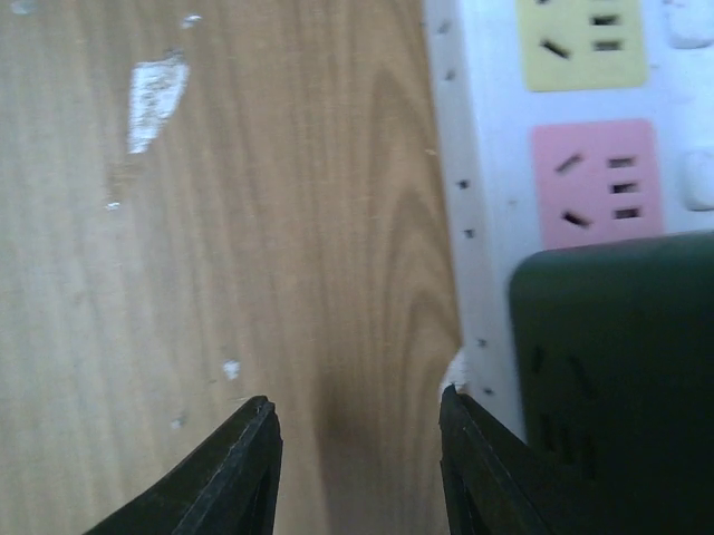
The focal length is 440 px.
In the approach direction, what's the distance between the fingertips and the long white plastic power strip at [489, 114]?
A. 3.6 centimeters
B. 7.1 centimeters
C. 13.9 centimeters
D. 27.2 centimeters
A.
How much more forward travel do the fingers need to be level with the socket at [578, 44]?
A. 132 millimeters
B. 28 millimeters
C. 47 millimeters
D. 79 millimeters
C.
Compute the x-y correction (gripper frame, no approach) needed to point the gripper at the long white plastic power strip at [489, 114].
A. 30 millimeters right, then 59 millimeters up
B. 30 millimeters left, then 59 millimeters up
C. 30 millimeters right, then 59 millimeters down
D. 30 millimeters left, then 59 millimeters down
A.
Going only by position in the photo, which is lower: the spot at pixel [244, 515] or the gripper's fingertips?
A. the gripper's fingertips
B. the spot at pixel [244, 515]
B.
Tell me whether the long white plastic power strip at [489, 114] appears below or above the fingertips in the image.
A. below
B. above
B.
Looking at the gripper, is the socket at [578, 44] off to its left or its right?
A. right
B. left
A.
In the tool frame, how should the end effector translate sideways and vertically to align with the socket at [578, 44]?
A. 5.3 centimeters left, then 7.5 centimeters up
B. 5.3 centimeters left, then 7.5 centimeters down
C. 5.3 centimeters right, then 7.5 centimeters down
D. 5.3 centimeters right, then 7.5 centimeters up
D.
